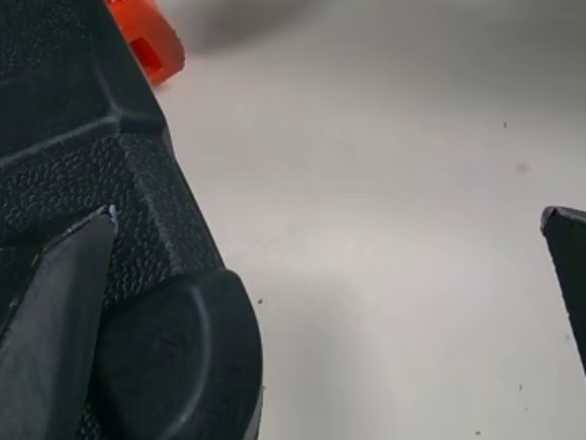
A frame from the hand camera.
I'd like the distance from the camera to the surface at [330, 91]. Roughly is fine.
18 centimetres
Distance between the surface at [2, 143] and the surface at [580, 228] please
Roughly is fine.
9 centimetres
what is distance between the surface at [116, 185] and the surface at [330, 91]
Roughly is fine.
9 centimetres
